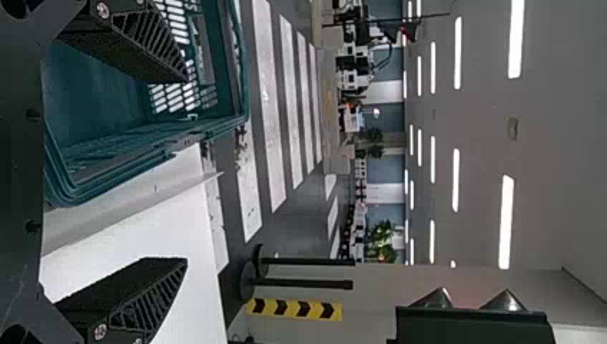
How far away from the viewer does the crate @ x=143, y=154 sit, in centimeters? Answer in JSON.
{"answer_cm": 25.1}
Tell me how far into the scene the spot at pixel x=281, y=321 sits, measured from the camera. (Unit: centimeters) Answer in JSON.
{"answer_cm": 253.5}
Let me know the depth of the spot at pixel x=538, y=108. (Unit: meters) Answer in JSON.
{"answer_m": 3.044}
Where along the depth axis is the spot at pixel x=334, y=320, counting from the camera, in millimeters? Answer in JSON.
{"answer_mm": 2435}
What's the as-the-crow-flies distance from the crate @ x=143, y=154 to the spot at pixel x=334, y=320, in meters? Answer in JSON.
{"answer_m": 2.516}
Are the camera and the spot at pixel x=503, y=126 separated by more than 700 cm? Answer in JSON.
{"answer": false}
